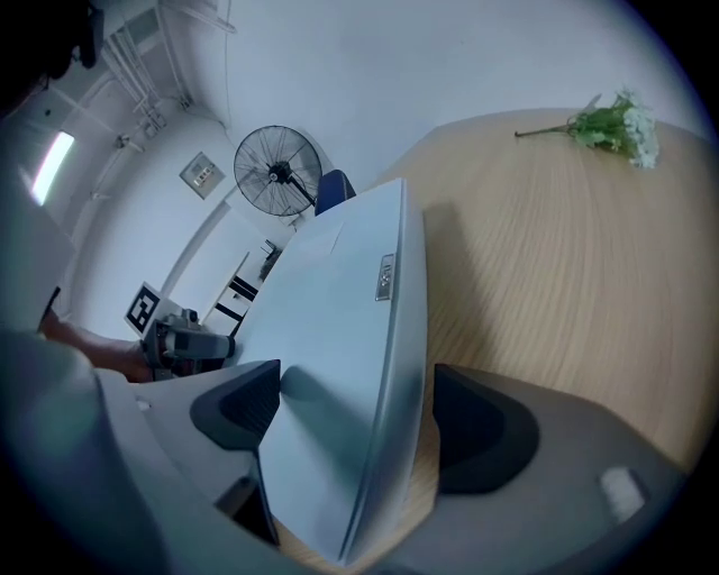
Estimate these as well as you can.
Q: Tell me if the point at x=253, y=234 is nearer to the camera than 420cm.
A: Yes
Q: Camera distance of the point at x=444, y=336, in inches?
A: 5in
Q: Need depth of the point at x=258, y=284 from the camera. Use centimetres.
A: 300cm
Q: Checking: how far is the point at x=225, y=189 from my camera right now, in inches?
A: 83in
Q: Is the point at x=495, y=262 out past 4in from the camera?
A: Yes
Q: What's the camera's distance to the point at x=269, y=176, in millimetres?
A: 1345mm
